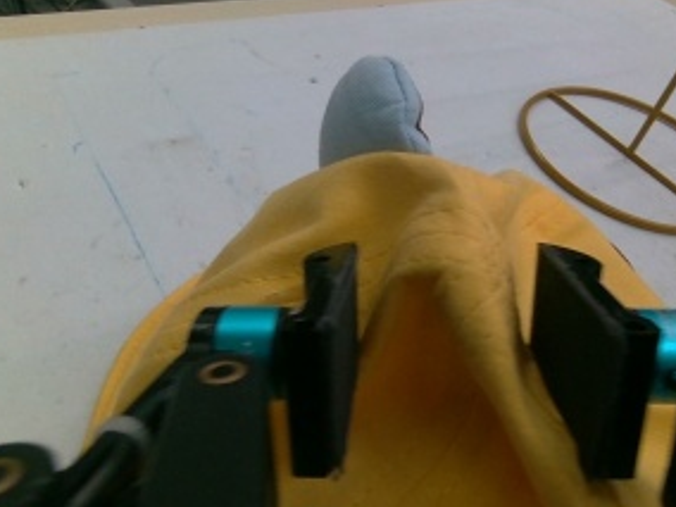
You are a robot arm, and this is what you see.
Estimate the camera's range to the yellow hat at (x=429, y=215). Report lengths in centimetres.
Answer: Around 11.8 centimetres.
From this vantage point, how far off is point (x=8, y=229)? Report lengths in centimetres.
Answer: About 23.9 centimetres.
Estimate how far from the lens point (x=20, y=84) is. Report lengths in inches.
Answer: I'd estimate 12.2 inches.
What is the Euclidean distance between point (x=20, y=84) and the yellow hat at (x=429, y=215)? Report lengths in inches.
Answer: Just about 11.4 inches.
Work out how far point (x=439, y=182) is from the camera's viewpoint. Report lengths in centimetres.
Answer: It's roughly 12.7 centimetres from the lens.
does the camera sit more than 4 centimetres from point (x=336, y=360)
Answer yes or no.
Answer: yes
